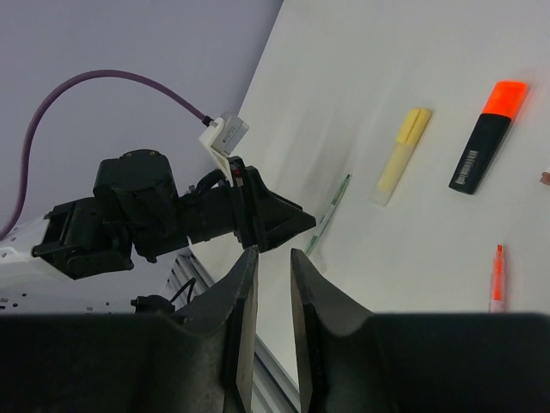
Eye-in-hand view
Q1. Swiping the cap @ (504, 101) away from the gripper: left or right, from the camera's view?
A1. Right.

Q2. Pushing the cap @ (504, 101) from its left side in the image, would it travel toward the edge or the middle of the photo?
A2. The edge.

